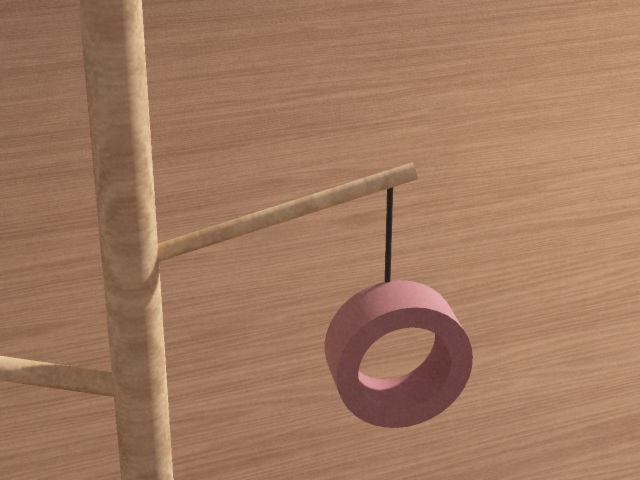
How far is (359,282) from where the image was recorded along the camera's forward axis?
95.2 centimetres

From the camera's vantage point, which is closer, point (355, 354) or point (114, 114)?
point (114, 114)

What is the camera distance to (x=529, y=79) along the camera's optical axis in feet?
4.512

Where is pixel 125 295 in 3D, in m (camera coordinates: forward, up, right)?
(0.391, -0.018, -0.062)

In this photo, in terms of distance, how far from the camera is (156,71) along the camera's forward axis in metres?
1.400

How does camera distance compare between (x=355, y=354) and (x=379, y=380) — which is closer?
(x=355, y=354)

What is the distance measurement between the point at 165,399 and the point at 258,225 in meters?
0.070

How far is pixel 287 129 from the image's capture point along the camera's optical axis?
4.066 ft

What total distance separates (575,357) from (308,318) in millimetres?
193

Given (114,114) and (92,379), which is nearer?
(114,114)

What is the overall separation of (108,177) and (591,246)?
69.6 cm

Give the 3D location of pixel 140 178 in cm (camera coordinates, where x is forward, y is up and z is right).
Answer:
(37.5, 1.9, -5.5)

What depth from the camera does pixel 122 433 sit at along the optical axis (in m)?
0.417

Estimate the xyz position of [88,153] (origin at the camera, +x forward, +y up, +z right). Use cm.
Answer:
(118.3, 8.3, -22.3)

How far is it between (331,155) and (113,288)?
79.8 cm

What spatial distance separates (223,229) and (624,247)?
0.672m

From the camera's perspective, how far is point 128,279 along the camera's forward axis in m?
0.388

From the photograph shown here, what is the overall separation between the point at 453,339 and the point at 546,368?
1.477 ft

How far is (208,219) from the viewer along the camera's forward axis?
105.2 cm

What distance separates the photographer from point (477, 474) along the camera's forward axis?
73.7 centimetres

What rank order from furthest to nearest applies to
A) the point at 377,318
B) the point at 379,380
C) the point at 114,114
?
1. the point at 379,380
2. the point at 377,318
3. the point at 114,114

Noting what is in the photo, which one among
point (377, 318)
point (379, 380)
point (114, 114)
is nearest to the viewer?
point (114, 114)

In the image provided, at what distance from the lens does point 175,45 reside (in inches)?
58.51
